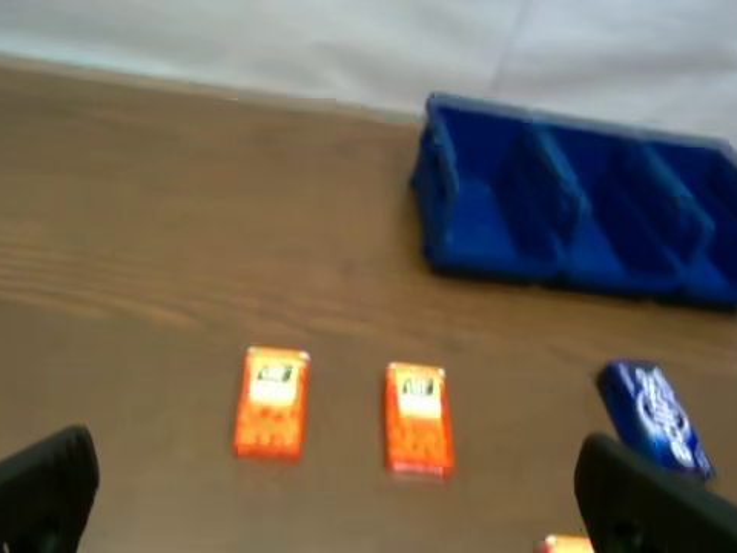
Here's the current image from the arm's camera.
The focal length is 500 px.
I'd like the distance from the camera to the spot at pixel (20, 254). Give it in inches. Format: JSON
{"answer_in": 13.1}

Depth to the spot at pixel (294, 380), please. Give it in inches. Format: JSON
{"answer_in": 11.7}

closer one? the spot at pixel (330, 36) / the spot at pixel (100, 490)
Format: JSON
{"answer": "spot at pixel (100, 490)"}

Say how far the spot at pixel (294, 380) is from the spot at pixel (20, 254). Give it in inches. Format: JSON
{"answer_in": 8.7}

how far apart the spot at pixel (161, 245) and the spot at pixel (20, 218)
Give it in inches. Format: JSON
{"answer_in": 4.3}

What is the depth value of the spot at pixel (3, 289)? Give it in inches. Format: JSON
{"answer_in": 12.2}

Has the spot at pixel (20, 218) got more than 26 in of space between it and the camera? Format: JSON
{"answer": false}

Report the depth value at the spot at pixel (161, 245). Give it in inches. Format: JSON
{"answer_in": 14.5}

